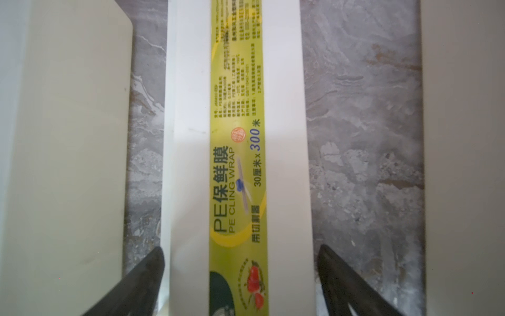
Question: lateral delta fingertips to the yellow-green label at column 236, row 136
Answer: left by 0.4 centimetres

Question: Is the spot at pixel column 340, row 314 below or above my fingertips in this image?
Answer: below

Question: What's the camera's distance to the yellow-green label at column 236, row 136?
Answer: ~8.6 centimetres

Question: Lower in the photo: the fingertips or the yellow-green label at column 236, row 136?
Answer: the fingertips

